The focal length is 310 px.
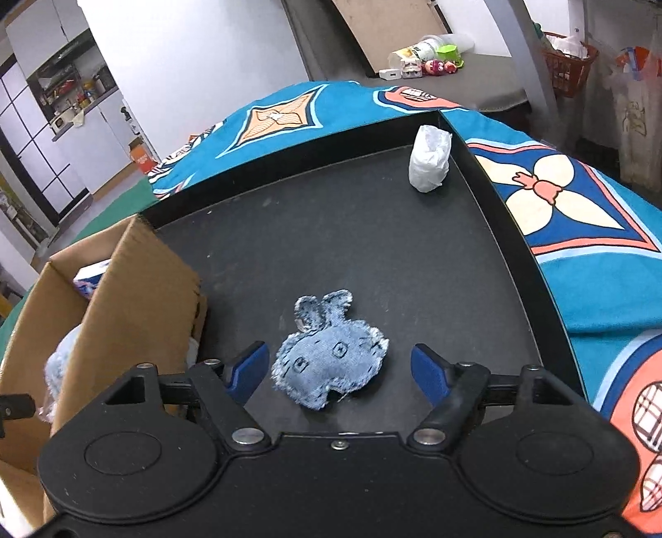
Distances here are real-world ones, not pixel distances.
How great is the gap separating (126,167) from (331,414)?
283.5cm

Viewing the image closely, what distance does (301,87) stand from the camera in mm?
560

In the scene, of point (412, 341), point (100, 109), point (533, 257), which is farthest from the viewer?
point (100, 109)

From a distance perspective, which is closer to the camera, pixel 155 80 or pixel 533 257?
pixel 533 257

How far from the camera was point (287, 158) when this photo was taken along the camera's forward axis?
0.29m

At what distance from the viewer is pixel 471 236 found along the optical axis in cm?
20.4

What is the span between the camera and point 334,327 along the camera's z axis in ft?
0.57

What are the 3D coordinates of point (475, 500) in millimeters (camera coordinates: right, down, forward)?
(22, 38, 37)

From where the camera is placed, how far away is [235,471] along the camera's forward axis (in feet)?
0.15

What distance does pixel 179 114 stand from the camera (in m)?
1.22

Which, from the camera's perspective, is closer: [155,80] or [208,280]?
[208,280]

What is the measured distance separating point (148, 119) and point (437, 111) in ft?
4.83

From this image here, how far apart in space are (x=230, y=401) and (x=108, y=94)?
284.3cm

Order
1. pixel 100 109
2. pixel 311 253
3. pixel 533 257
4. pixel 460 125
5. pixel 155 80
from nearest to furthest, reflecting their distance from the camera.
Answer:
pixel 533 257 → pixel 311 253 → pixel 460 125 → pixel 155 80 → pixel 100 109

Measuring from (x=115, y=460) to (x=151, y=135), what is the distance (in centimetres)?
162.1

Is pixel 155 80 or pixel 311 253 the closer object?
pixel 311 253

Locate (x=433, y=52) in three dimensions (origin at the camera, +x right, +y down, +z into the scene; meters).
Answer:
(0.220, -0.512, 0.563)

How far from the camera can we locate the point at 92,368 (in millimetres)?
108

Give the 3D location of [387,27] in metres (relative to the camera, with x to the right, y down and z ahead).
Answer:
(0.120, -0.610, 0.587)

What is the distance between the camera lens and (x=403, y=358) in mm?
166

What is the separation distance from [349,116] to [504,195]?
26.1 centimetres

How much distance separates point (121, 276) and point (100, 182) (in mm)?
2832

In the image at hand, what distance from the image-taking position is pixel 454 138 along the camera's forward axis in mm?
233
